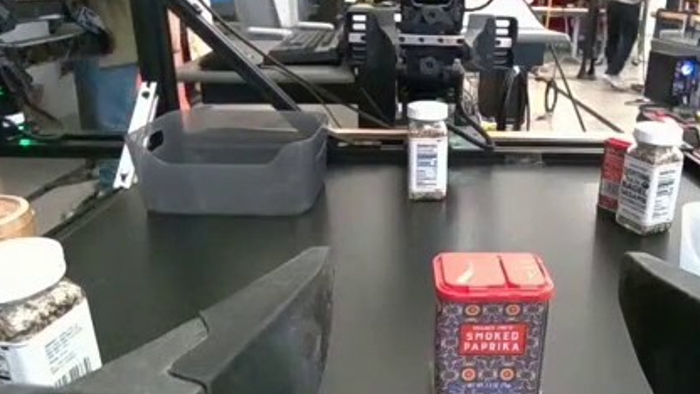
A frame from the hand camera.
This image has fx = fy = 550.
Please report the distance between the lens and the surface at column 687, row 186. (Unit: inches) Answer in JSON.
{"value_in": 24.7}
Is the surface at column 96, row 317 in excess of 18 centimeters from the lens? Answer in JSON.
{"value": true}
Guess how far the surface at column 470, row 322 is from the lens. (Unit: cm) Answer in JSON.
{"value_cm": 29.6}
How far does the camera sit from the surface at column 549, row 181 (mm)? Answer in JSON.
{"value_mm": 634}
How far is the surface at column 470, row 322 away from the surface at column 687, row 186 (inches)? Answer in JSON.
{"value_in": 19.3}
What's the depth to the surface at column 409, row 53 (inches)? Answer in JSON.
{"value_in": 22.5}
